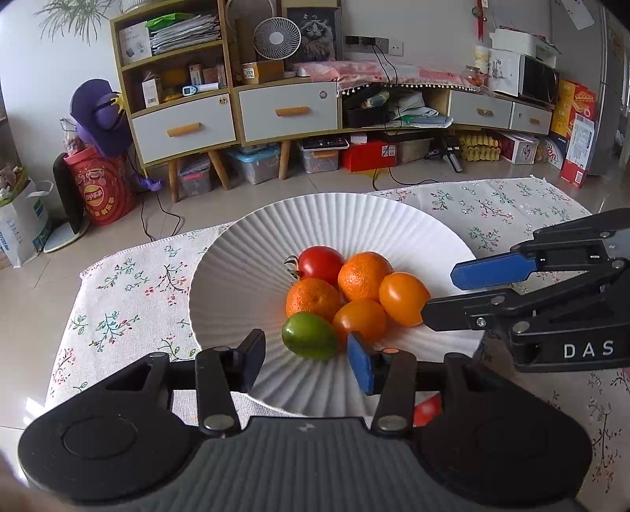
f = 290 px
* **the surface at 485,219 depth from viewpoint:** 31.6 cm
* **distance the surface at 475,67 to the surface at 268,80:** 121.6 cm
* **sensor-to-surface at 319,170 distance:** 118.4 cm
* **depth to the surface at 495,166:** 126.7 cm
* **Distance (the surface at 352,109, the surface at 319,170):** 30.0 cm
* **depth at the surface at 95,345:** 21.0 cm
